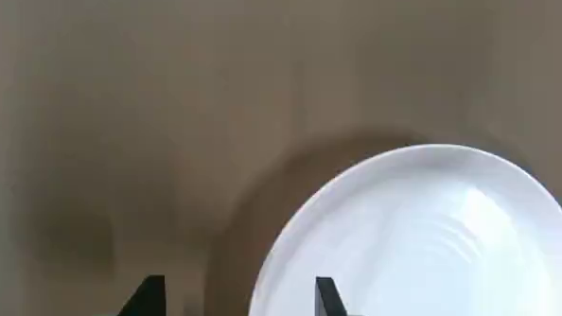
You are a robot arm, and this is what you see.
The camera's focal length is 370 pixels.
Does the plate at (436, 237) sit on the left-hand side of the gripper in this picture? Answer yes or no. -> No
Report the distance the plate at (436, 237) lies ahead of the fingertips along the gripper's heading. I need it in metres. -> Estimated 0.041 metres.
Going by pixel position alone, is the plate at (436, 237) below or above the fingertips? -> In the image, the plate at (436, 237) is above the fingertips.
